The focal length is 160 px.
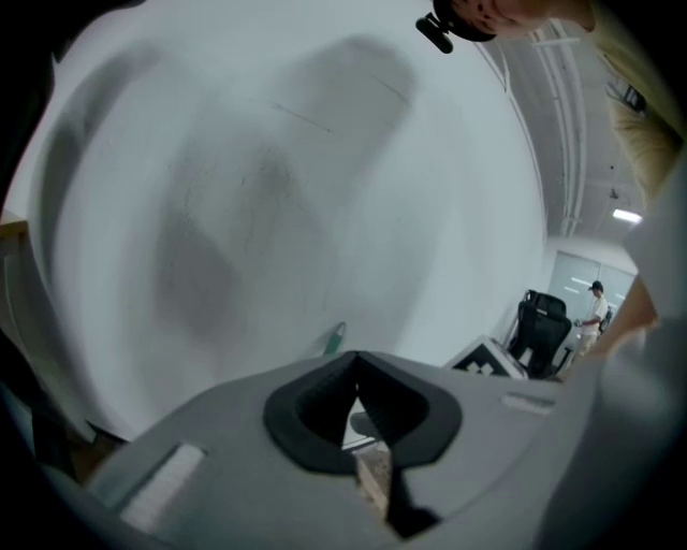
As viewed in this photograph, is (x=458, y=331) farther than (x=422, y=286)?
Yes

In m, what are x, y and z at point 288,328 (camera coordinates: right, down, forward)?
(-0.106, 0.093, 0.256)

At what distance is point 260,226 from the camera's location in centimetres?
19.7

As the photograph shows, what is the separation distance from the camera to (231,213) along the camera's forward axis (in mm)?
176

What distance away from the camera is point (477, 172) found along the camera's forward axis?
366 mm

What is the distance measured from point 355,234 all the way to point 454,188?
299 mm

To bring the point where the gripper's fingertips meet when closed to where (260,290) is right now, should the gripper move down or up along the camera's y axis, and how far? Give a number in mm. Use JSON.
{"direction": "up", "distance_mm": 27}

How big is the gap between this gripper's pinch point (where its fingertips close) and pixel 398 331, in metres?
0.308

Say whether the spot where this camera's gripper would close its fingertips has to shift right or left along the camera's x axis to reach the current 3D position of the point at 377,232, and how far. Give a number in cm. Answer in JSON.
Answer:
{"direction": "right", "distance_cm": 3.9}

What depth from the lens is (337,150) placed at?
20.7 cm

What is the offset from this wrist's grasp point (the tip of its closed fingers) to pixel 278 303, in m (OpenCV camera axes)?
(-0.121, -0.006, 0.128)

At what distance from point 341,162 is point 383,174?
0.078 m

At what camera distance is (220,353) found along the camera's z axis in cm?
21.4

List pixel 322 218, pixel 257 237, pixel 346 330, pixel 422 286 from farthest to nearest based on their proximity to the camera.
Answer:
pixel 422 286 → pixel 346 330 → pixel 322 218 → pixel 257 237

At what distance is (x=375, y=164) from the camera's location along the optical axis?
0.238m

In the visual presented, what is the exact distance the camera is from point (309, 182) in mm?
206

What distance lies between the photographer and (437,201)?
320mm

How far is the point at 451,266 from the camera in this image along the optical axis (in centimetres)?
40.6

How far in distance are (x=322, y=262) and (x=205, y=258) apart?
0.559 feet

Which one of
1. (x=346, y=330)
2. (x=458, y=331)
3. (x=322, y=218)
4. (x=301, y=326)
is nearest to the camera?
(x=322, y=218)

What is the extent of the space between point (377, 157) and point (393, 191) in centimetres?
6.6

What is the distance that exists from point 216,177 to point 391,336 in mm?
446

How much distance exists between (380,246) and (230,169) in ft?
0.851

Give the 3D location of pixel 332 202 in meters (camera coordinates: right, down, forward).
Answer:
(-0.027, -0.105, 0.228)

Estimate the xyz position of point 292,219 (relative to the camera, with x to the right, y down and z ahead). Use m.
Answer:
(-0.081, -0.075, 0.213)

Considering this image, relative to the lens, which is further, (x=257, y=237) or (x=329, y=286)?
(x=329, y=286)

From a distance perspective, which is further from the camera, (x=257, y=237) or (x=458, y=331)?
(x=458, y=331)
